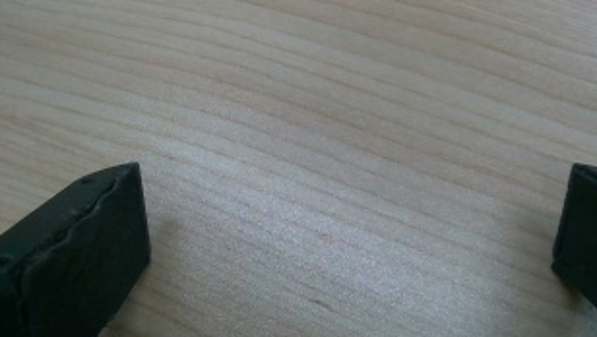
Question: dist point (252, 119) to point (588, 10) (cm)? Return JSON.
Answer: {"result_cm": 10.8}

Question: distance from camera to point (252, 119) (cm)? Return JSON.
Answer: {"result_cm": 11.2}

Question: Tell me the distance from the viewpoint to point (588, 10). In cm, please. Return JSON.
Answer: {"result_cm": 12.4}

